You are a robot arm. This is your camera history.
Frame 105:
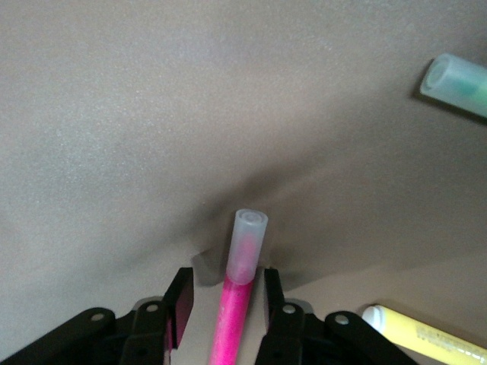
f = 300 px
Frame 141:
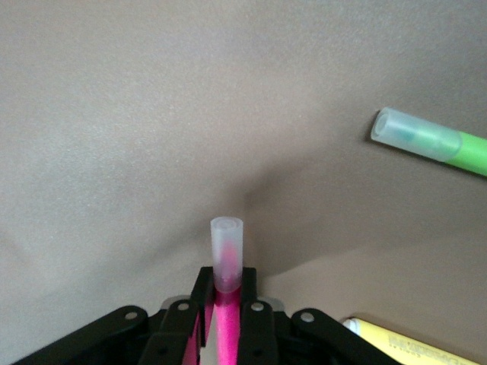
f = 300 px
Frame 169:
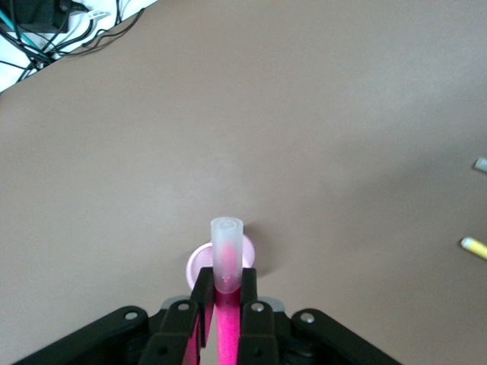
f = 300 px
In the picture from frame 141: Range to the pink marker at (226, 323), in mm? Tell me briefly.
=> Somewhere near 159 mm.
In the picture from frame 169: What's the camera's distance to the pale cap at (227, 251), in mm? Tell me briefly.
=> The depth is 138 mm.
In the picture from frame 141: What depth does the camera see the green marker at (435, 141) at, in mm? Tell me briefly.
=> 133 mm from the camera.
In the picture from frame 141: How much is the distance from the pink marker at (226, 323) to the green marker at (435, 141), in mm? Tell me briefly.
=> Somewhere around 138 mm.
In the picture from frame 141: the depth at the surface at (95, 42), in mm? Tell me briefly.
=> The camera is 141 mm from the surface at (95, 42).
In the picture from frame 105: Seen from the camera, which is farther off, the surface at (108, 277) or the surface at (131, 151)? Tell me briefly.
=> The surface at (108, 277) is deeper.
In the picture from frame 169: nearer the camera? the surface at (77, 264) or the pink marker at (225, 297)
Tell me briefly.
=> The pink marker at (225, 297) is the nearer one.
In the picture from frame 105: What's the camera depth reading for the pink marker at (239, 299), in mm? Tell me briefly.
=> Approximately 152 mm.
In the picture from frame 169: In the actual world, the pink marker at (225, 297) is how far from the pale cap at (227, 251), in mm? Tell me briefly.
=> I get 28 mm.
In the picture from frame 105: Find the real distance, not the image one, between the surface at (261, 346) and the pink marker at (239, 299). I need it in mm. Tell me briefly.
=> Looks like 65 mm.
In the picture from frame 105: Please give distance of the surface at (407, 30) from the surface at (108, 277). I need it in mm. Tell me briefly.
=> Best guess: 193 mm.
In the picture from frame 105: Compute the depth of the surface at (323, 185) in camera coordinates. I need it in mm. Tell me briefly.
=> The surface at (323, 185) sits about 140 mm away.
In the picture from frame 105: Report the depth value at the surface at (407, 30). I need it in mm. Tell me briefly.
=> 114 mm from the camera.
